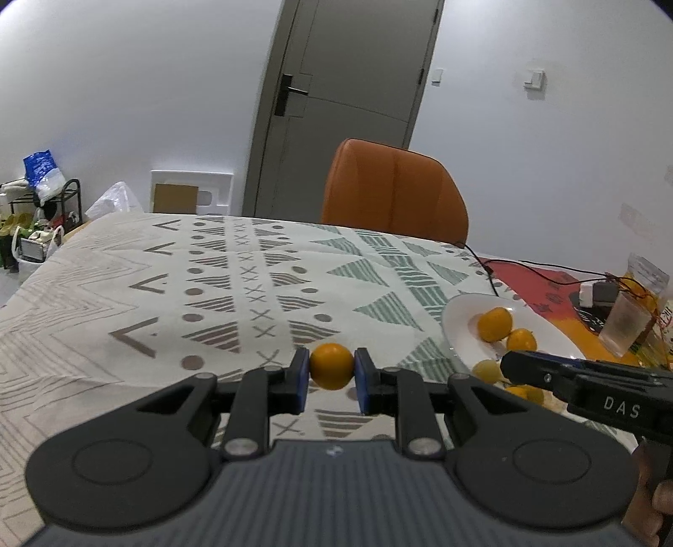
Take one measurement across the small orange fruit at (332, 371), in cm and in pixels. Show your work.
Actual span ~ 2.1 cm
Edge pixels: (332, 343), (332, 390)
Span in the image = 390 - 343 = 47 px
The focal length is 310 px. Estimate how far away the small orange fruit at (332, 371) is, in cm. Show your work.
Depth = focal length * actual span / span in the image = 310 * 2.1 / 47 = 13.9 cm
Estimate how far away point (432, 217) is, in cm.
88.7
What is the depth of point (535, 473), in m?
0.044
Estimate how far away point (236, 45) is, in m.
1.191
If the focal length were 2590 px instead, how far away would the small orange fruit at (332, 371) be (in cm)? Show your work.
Depth = focal length * actual span / span in the image = 2590 * 2.1 / 47 = 115.7 cm
